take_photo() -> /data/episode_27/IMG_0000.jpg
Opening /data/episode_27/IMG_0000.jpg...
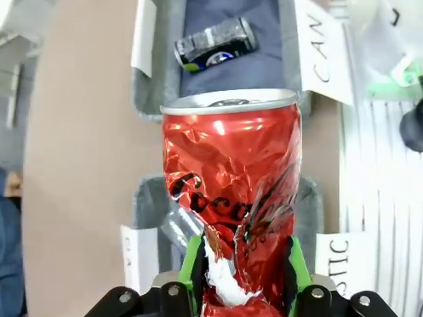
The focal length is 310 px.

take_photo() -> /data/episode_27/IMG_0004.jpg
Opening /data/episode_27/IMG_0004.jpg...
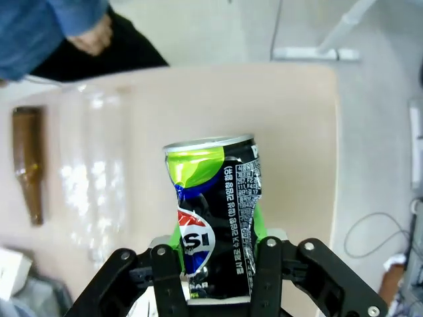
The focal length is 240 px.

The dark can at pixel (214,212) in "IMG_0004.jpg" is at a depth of 11 centimetres.
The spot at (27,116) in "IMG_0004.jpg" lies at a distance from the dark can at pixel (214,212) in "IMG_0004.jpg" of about 34 centimetres.
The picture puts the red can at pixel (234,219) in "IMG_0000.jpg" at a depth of 10 centimetres.
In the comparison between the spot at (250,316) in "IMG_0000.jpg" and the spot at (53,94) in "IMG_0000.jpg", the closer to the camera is the spot at (250,316) in "IMG_0000.jpg".
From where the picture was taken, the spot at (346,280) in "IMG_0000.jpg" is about 31 centimetres away.
